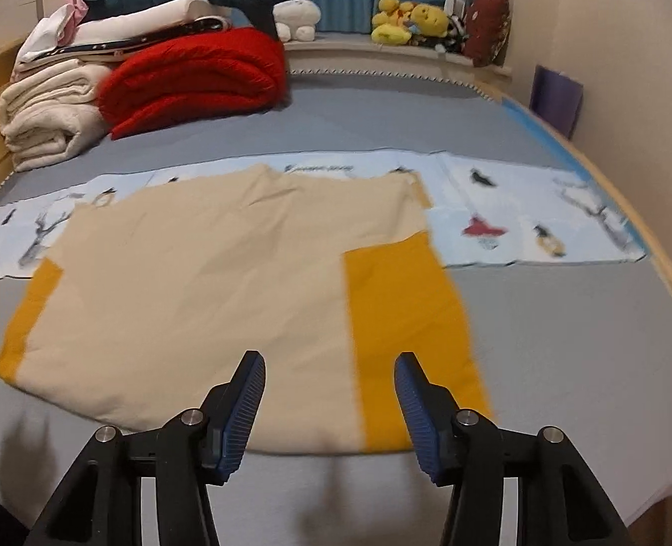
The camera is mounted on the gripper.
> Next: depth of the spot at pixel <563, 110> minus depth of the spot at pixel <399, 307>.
About 538mm
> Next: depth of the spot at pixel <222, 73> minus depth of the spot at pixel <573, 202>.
About 116mm
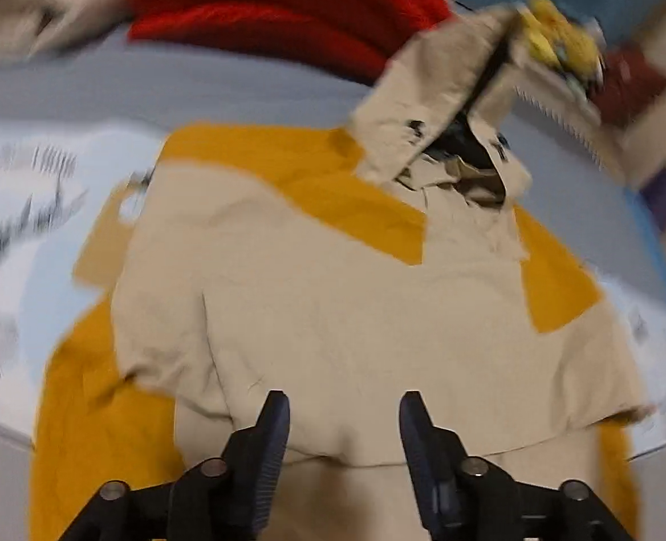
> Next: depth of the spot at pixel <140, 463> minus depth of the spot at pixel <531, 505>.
About 106mm
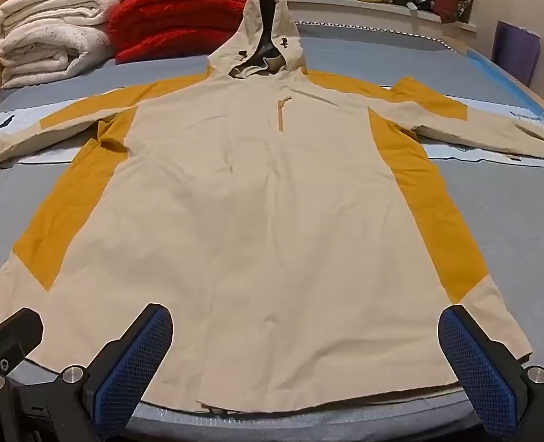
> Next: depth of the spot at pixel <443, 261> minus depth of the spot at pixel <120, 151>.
About -168mm
